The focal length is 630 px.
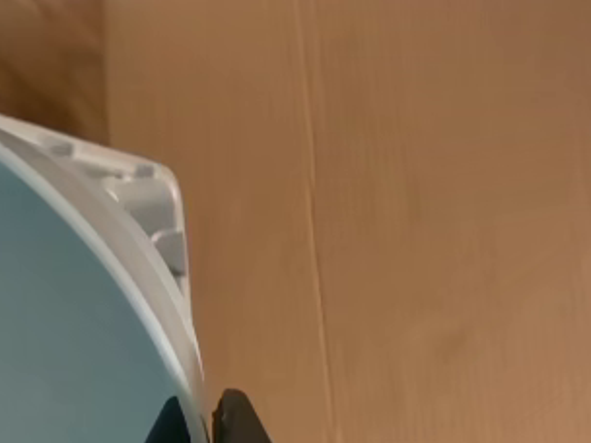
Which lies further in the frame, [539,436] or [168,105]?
[168,105]

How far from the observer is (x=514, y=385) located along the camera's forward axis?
463 mm

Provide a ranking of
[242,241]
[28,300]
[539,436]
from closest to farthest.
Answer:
[28,300] < [539,436] < [242,241]

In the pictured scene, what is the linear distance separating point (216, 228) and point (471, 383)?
21.8 cm

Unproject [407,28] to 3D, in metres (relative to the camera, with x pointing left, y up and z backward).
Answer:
(-0.081, 0.145, -0.491)

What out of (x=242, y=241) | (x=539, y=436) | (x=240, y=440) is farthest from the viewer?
(x=242, y=241)

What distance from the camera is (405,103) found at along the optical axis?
1.599 feet

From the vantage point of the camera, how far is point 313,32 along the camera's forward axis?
0.505 meters

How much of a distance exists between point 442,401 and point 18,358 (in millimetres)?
395

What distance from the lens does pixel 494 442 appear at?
463 mm

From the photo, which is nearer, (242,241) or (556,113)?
(556,113)

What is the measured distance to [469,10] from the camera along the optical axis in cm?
48.3

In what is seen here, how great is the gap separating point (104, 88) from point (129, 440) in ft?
1.504

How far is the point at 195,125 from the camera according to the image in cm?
51.9

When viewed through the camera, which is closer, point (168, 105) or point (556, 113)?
point (556, 113)

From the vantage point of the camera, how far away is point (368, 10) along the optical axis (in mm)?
498

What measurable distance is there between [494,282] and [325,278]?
117 millimetres

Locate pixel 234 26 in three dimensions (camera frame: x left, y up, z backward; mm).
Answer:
(52, 162, -519)

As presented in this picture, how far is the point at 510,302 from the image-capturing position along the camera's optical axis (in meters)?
0.466

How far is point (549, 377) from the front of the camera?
1.506 feet

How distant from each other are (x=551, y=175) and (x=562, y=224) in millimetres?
34

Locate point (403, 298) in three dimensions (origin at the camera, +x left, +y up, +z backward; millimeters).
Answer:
(-76, -56, -479)

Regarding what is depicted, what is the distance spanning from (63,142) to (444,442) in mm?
344
